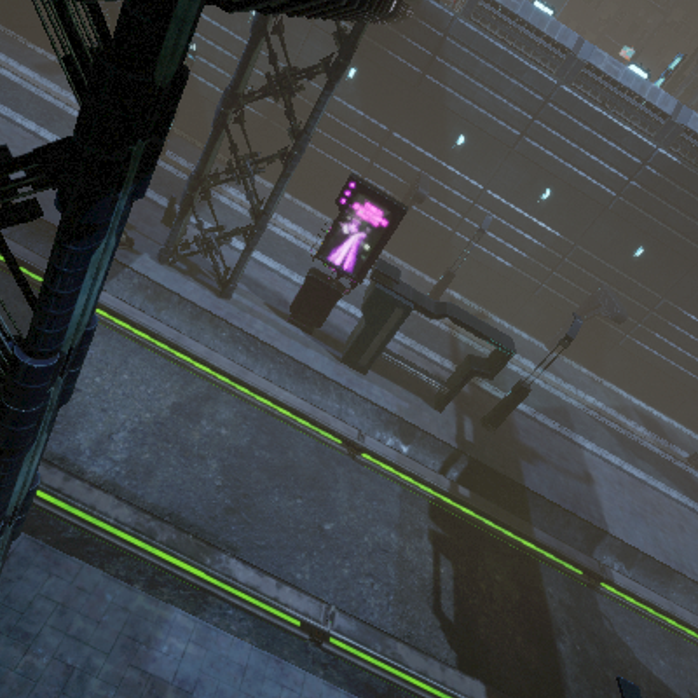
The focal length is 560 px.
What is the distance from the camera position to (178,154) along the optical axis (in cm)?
2817

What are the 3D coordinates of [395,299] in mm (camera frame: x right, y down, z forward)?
(1603, -1789, 19642)

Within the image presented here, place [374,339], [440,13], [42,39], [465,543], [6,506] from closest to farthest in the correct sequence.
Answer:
1. [6,506]
2. [465,543]
3. [374,339]
4. [440,13]
5. [42,39]

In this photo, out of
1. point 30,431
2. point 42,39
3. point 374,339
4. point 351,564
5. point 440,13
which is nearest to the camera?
point 30,431

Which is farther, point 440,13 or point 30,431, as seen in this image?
point 440,13

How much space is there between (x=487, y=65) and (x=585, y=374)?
727 inches

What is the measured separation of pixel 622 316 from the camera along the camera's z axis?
29063 millimetres

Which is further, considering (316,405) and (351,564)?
(316,405)

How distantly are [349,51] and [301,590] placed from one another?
14.5 metres

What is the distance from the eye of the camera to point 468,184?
30205 mm

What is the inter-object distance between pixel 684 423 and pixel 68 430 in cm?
3587

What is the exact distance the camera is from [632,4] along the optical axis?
57030mm

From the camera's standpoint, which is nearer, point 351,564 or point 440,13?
point 351,564

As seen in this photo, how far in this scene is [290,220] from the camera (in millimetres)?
29039

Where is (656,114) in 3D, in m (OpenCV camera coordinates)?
(15.35, -11.78, 28.04)

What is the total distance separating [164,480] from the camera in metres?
14.7

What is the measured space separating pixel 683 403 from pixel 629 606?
62.4 feet

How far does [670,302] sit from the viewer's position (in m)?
32.2

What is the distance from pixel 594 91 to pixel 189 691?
30.0 m

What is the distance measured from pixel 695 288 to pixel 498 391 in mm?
14548

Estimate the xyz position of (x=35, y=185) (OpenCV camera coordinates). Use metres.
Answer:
(-3.10, -1.62, 5.36)

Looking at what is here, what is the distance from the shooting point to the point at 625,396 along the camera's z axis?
1369 inches

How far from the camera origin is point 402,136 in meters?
29.6
